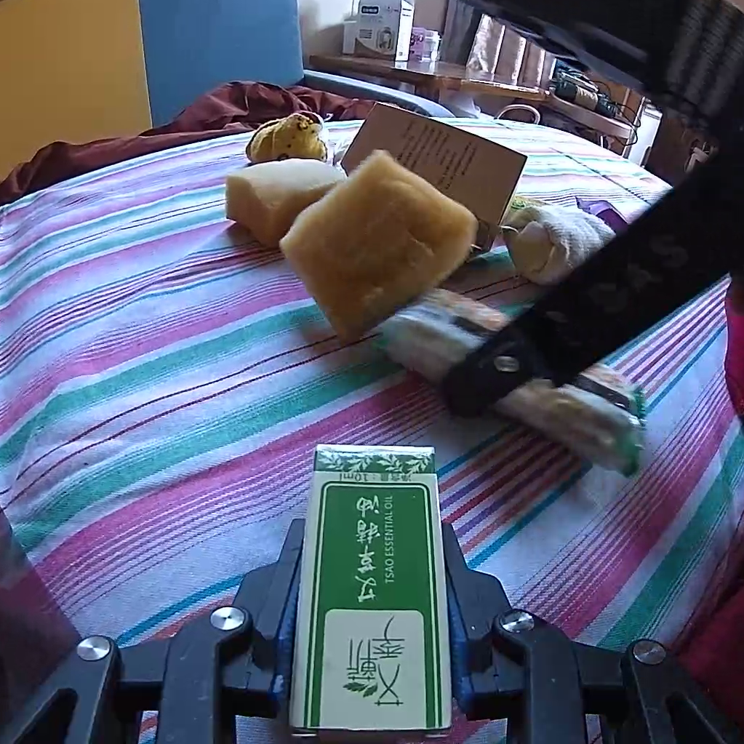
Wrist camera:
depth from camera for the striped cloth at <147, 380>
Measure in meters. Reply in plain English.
Relative to the camera, the striped cloth at <147, 380> sits at a depth of 0.166 meters.

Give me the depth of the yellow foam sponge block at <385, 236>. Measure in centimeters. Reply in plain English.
The yellow foam sponge block at <385, 236> lies at roughly 15.5 centimeters from the camera.

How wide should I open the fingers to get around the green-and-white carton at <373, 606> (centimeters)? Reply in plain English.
From the image, the width of the green-and-white carton at <373, 606> is estimated at 3.0 centimeters.

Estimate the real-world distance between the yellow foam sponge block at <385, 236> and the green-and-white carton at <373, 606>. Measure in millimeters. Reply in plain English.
A straight line from the yellow foam sponge block at <385, 236> to the green-and-white carton at <373, 606> would be 126 millimeters long.

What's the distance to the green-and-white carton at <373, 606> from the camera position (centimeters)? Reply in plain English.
The camera is separated from the green-and-white carton at <373, 606> by 8.5 centimeters.

